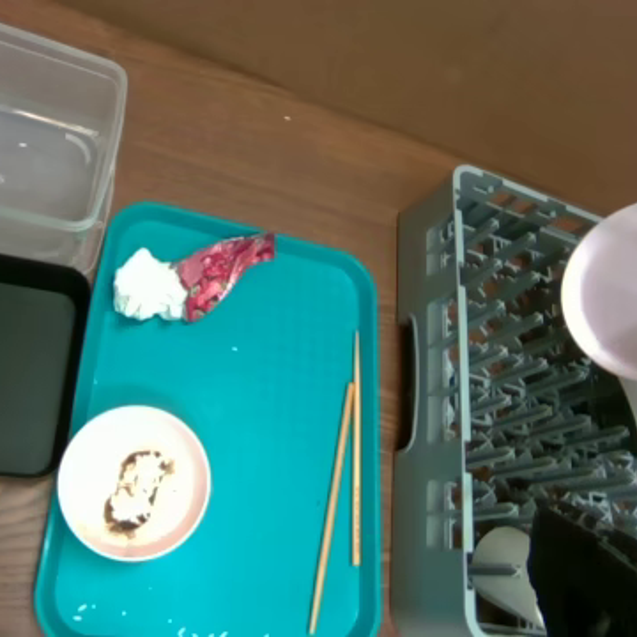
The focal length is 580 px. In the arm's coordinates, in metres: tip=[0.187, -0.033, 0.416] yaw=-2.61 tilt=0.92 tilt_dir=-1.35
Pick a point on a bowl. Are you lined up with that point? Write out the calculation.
Bowl: at (133, 430)
Going straight down, the gripper lands at: (57, 554)
Offset right in the image ~ 0.047 m
Offset up in the image ~ 0.099 m
Image right, in the arm's axes = (cos(yaw), sin(yaw)) = (cos(-2.61), sin(-2.61)) = (-0.862, -0.507)
Image up, in the arm's axes = (-sin(yaw), cos(yaw)) = (0.507, -0.862)
Move = offset right * image right + offset up * image up = 0.047 * (-0.862, -0.507) + 0.099 * (0.507, -0.862) = (0.010, -0.109) m
Target = tip + move = (0.187, -0.033) + (0.010, -0.109) = (0.197, -0.142) m
Distance to move = sqrt(0.010**2 + (-0.109)**2) = 0.109 m
Lined up (within 0.02 m)? 0.109 >= 0.02, so no
